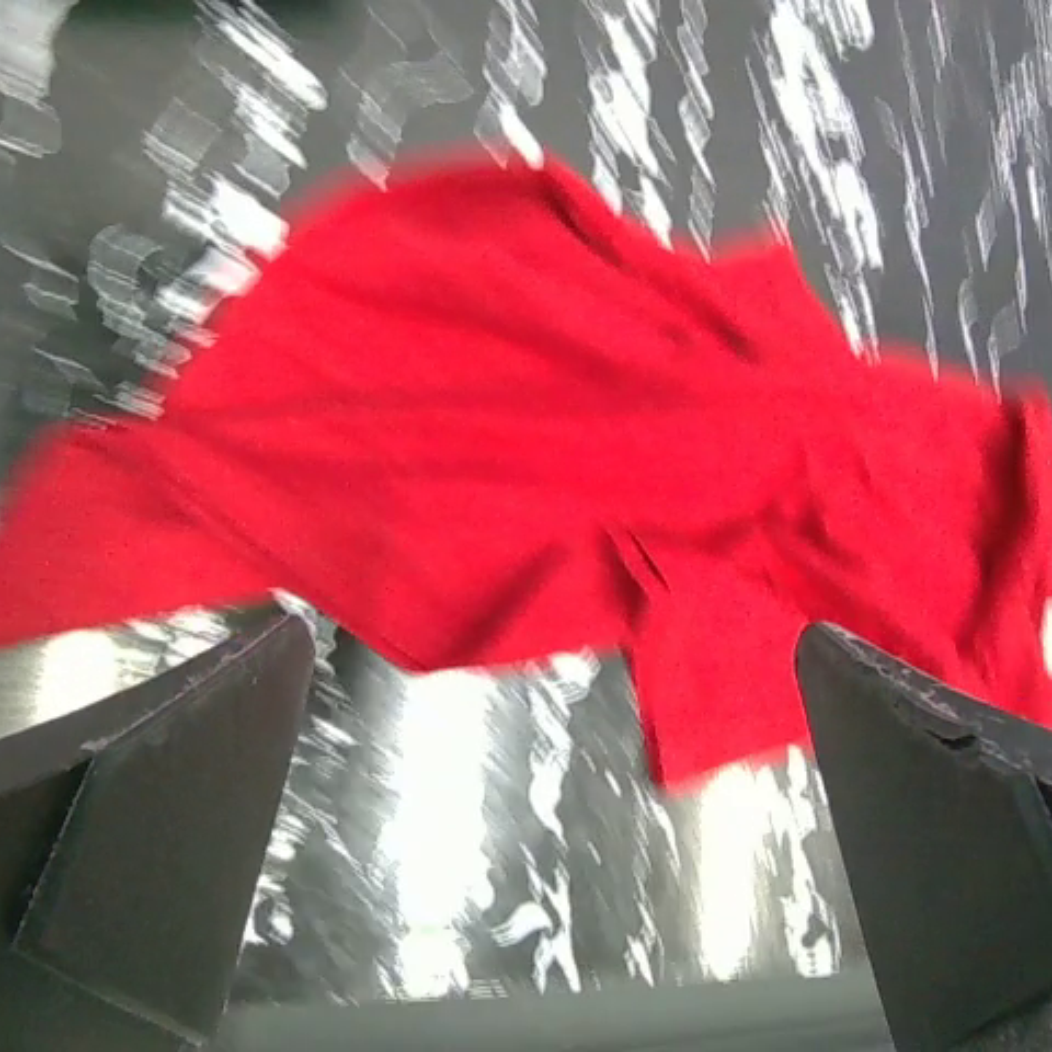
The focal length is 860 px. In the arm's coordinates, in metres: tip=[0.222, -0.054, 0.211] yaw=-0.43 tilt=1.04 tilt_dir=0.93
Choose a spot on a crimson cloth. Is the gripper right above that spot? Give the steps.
Crimson cloth: pixel (505, 428)
Spot straight below the gripper: (381, 648)
Offset right in the picture ≈ 0.047 m
Offset up in the picture ≈ 0.093 m
Picture right, in the arm's axes = (cos(yaw), sin(yaw)) = (cos(-0.43), sin(-0.43)) = (0.909, -0.417)
Picture up, in the arm's axes = (-sin(yaw), cos(yaw)) = (0.417, 0.909)
Move = offset right * picture right + offset up * picture up = 0.047 * (0.909, -0.417) + 0.093 * (0.417, 0.909) = (0.082, 0.065) m
New position = tip + move = (0.222, -0.054) + (0.082, 0.065) = (0.304, 0.011) m
Length of the move = sqrt(0.082^2 + 0.065^2) = 0.105 m
Lined up (within 0.02 m)? 0.105 >= 0.02, so no
